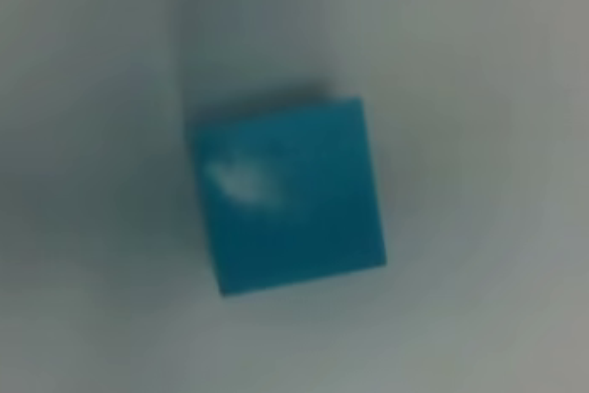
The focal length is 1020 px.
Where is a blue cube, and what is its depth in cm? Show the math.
Position in the image: (290, 197)
Edge pixels: (202, 209), (374, 179)
Apparent span = sqrt((374 - 202)**2 + (209 - 179)**2) = 175 px
Real span ~ 4.1 cm
Depth = focal length * real span / apparent span = 1020 * 4.1 / 175 = 23.9 cm
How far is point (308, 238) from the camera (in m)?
0.239
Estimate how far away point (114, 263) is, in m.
0.261
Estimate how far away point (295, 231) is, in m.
0.239
